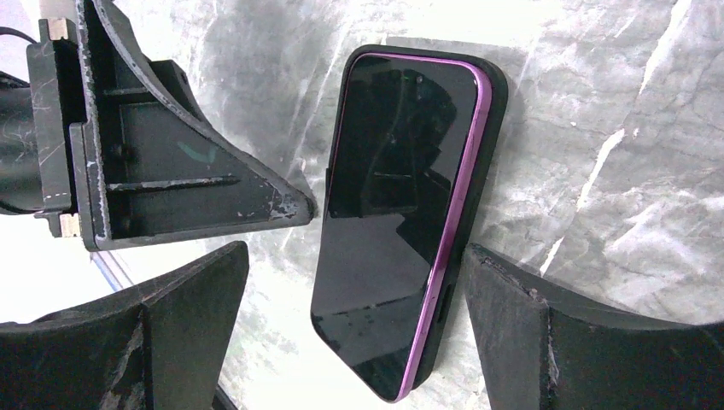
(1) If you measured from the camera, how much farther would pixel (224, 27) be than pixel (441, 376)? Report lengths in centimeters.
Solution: 6.1 centimeters
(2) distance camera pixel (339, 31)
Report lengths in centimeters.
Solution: 18.1 centimeters
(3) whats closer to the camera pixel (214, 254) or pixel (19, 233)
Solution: pixel (214, 254)
